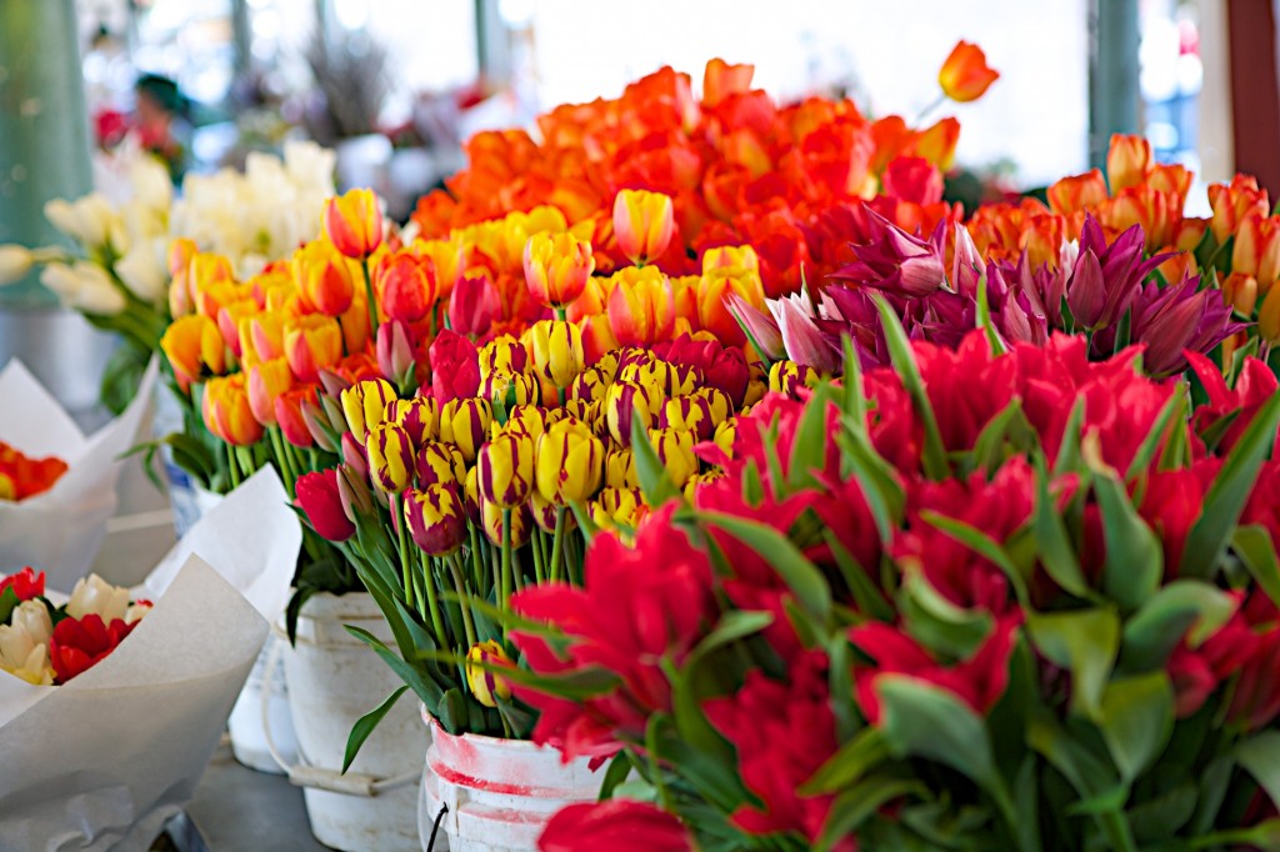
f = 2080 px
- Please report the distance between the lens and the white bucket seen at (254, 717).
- 5.6 feet
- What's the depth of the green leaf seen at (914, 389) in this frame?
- 3.3 feet
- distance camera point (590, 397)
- 4.1 feet
